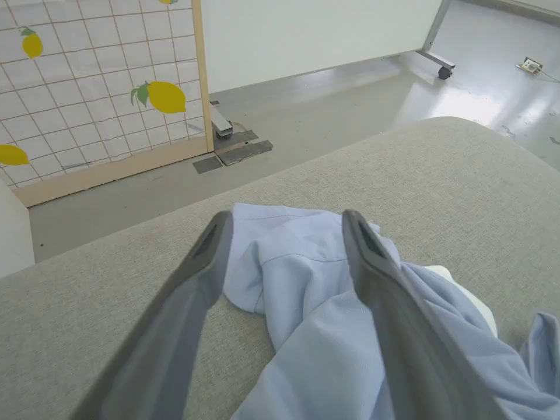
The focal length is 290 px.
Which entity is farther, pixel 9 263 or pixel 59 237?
pixel 59 237

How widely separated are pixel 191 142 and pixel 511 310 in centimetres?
75.2

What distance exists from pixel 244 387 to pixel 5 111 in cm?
64.5

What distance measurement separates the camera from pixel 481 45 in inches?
64.98

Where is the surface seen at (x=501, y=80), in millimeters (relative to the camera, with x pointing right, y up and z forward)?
(1108, 648, 1376)

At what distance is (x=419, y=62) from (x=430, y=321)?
169.9 centimetres

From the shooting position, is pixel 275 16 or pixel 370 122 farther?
pixel 370 122

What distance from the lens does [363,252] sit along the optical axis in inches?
3.31

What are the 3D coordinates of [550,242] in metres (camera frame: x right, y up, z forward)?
(0.279, -0.034, 0.289)

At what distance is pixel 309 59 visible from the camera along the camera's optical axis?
104.5cm

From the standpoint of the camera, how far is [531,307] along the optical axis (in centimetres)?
23.6

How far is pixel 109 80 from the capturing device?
21.90 inches

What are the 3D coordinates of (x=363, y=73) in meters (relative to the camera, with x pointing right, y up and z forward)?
(0.383, 0.625, 1.282)

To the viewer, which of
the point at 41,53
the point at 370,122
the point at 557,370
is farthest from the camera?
the point at 370,122

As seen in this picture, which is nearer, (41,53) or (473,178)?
(473,178)

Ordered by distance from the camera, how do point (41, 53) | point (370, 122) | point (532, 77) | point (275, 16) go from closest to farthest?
point (41, 53), point (275, 16), point (370, 122), point (532, 77)

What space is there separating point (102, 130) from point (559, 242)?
2.603 ft

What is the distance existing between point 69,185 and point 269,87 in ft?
2.554

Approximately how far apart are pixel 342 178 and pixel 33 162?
65.6cm

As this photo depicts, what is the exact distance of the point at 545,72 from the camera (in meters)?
1.482

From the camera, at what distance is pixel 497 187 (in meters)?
0.339

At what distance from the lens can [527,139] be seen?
1.078 metres

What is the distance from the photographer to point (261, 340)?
0.196m
